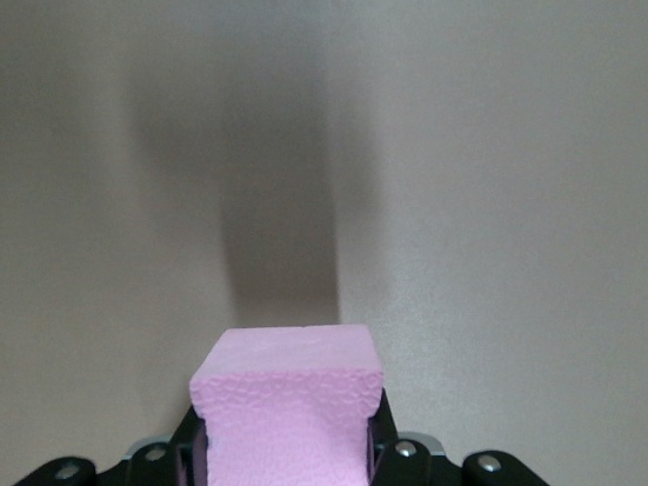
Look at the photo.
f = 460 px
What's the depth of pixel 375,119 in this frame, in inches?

10.6 in.

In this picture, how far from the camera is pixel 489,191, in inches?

10.6 in.

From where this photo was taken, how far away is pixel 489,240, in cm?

27.2 cm.

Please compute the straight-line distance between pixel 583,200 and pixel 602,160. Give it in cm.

2.6 cm.

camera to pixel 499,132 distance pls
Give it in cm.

26.7 cm.

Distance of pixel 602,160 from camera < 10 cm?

No.

